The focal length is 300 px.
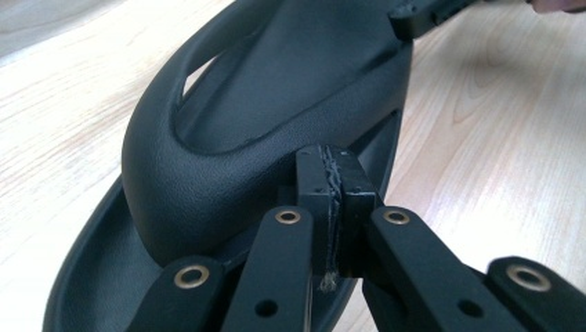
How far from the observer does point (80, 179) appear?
137 mm

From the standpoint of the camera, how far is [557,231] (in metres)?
0.195

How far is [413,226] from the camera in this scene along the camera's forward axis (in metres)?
0.070

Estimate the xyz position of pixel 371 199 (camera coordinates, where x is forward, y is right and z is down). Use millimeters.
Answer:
(81, 21, 9)

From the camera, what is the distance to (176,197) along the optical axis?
0.320 ft

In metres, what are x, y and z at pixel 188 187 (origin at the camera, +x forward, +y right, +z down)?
(0.098, -0.034, 0.007)

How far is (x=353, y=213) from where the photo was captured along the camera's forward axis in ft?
0.270

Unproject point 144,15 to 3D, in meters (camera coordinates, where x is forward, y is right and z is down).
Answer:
(0.176, -0.088, -0.089)

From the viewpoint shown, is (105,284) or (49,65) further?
(49,65)

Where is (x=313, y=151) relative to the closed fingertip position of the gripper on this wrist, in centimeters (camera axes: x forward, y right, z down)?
(-0.5, -0.2, -1.3)

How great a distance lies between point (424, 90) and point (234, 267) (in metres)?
0.194

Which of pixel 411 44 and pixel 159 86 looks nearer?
pixel 159 86

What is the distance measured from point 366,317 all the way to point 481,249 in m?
0.085

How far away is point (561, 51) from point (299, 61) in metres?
0.256

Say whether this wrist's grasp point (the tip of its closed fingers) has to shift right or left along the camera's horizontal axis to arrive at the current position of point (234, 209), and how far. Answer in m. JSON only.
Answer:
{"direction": "left", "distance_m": 0.030}

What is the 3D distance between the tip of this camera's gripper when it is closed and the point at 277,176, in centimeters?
1.6

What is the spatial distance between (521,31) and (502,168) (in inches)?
5.84

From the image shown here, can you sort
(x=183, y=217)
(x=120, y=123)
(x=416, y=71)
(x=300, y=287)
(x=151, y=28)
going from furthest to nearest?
(x=416, y=71), (x=151, y=28), (x=120, y=123), (x=183, y=217), (x=300, y=287)

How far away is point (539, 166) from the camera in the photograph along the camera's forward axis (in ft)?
0.693

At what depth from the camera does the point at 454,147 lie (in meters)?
0.198

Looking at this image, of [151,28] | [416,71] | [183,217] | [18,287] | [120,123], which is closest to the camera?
[183,217]

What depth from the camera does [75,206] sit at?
133 mm

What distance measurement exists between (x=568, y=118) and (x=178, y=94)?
0.290 meters

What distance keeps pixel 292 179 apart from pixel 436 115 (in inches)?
5.40

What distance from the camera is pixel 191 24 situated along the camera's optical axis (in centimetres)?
18.2

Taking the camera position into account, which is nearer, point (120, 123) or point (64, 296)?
point (64, 296)

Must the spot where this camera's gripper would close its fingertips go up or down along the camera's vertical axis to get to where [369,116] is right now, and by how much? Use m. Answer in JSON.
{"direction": "up", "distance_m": 0.032}
